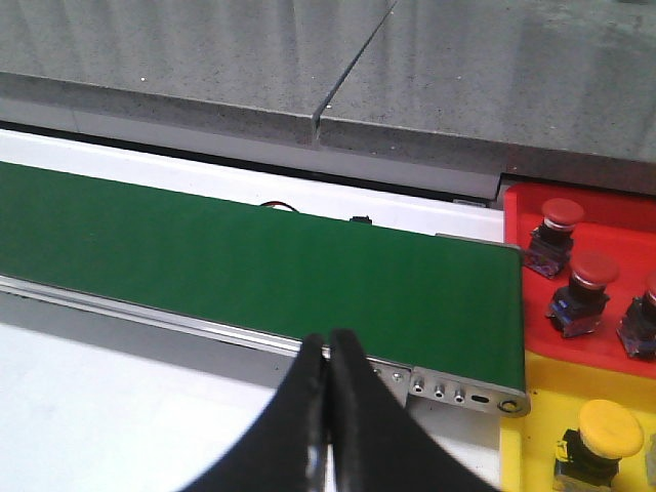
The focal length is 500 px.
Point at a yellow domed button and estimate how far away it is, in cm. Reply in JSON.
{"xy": [611, 433], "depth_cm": 31.2}
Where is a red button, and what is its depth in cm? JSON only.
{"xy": [561, 210], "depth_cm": 48.2}
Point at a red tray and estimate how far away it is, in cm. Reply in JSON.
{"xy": [618, 228], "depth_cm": 58.0}
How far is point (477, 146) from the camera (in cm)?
56.1
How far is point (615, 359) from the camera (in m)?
0.408
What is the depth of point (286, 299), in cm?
40.8
